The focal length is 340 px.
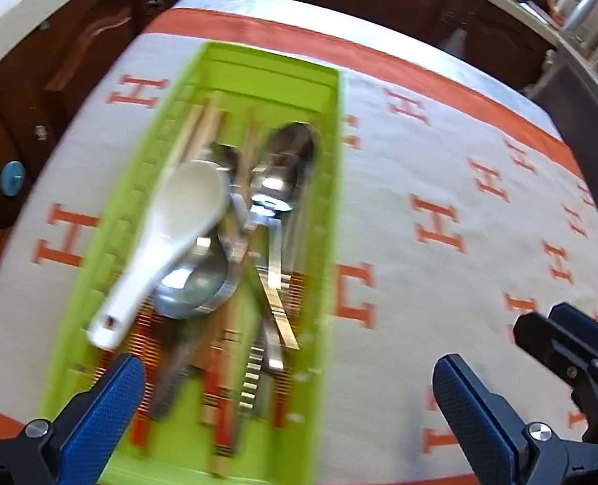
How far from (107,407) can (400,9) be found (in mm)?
1090

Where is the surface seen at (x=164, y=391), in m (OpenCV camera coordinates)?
(-0.068, 0.075, 0.152)

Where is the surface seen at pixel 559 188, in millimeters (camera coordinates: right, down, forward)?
(359, -79, 368)

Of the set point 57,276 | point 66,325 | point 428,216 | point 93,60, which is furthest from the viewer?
point 93,60

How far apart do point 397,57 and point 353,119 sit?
0.193m

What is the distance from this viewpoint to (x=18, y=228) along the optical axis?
0.174m

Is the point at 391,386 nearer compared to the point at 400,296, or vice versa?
the point at 391,386

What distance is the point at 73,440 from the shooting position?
0.190 feet

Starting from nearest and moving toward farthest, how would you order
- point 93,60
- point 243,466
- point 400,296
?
point 243,466 → point 400,296 → point 93,60

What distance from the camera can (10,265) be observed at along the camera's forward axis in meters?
0.161

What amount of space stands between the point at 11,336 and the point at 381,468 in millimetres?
233

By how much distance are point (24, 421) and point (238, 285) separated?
15.5cm

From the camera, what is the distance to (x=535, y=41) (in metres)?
0.770

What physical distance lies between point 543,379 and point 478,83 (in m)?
0.439

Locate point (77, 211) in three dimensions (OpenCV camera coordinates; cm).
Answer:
(-14.5, -2.2, 19.1)

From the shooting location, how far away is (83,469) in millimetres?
58

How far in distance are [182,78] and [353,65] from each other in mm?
221

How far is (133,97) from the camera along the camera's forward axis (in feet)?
0.819

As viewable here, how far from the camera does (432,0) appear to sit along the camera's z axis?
0.756 metres

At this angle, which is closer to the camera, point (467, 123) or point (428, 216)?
point (428, 216)

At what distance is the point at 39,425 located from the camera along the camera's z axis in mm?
58

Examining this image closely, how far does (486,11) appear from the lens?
74.2cm

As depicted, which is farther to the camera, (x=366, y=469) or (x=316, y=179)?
(x=316, y=179)
